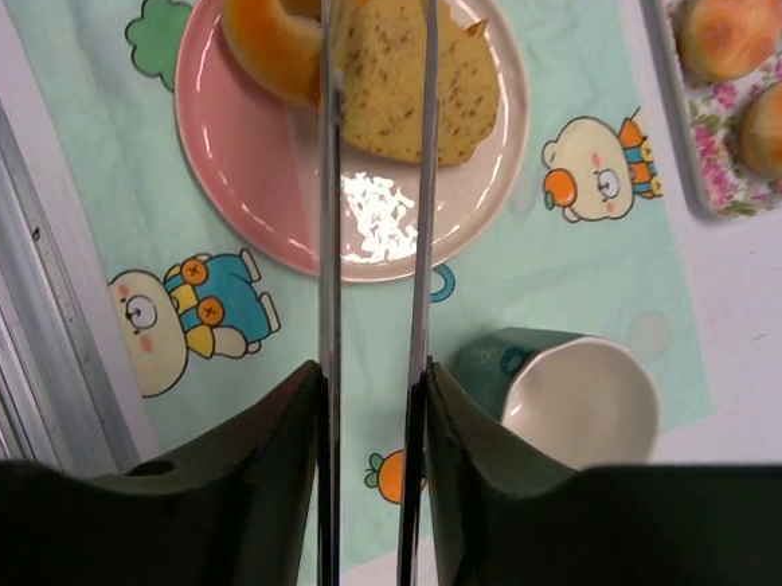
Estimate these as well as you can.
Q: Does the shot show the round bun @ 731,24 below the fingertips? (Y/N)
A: N
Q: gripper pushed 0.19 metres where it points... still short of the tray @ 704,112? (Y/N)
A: Y
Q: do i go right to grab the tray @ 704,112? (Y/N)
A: Y
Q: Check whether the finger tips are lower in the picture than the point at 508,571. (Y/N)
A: N
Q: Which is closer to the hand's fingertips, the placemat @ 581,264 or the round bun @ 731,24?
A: placemat
